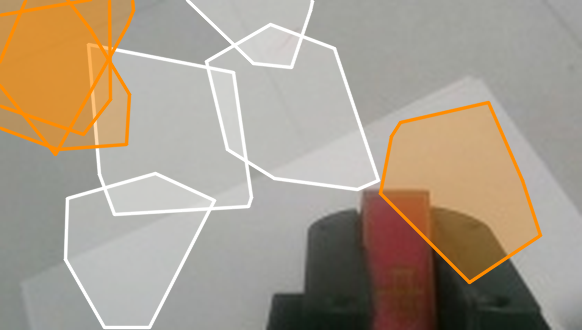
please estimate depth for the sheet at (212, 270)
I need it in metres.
0.168
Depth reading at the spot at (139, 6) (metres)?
0.226
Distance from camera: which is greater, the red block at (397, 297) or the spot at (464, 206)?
spot at (464, 206)
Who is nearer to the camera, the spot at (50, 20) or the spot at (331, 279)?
spot at (331, 279)
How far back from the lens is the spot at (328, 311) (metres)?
0.075
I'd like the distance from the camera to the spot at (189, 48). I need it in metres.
0.212
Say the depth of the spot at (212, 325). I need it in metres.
0.160
